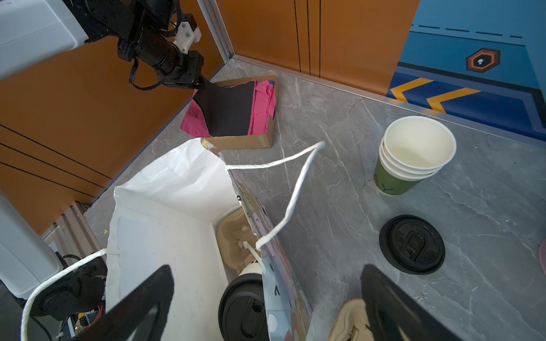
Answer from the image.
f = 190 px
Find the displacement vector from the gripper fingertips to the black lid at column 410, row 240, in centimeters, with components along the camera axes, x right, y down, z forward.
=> 23.9, 6.5, 22.4
